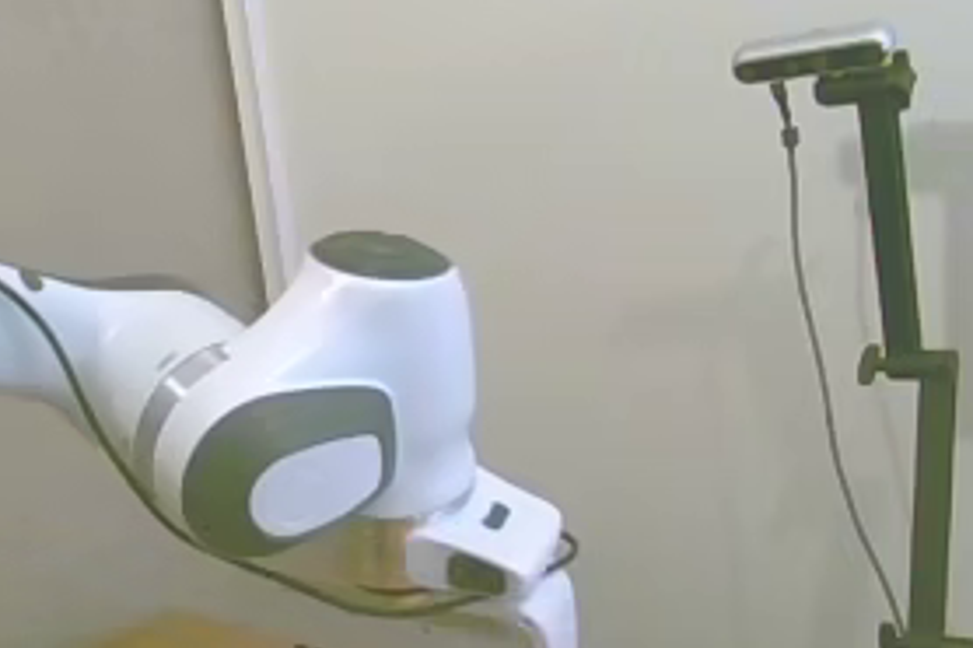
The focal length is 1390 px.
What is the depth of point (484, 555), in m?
0.70
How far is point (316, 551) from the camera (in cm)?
76.2
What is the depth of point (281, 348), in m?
0.63
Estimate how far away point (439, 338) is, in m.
0.65
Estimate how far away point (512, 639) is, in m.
0.74
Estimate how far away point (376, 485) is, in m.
0.65
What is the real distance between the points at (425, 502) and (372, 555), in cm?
4.1
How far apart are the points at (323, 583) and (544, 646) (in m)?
0.13
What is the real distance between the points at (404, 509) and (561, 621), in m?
0.11
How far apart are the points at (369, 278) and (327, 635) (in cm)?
24.2
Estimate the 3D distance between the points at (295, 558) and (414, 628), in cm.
7.6
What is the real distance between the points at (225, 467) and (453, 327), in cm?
13.1
